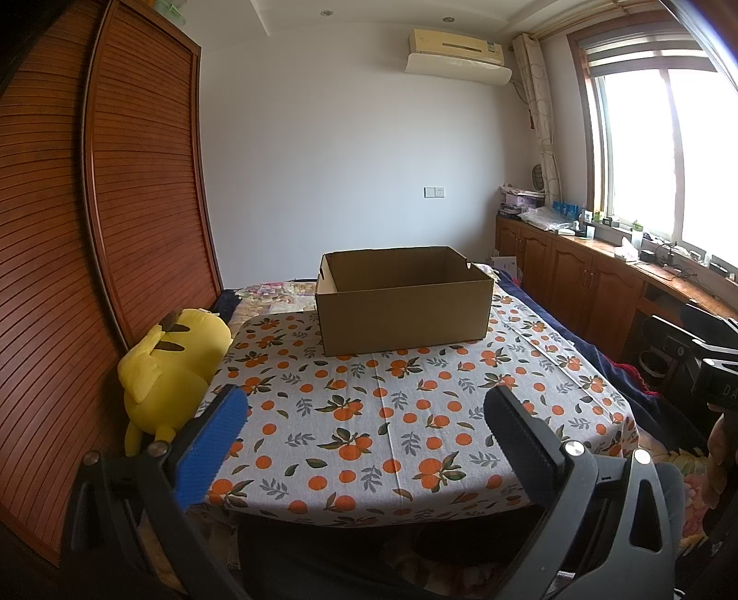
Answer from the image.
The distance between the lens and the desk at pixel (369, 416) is 0.36 m.
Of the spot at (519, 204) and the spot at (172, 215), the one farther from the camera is the spot at (519, 204).
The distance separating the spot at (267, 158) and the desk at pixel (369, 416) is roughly 2.13 m.
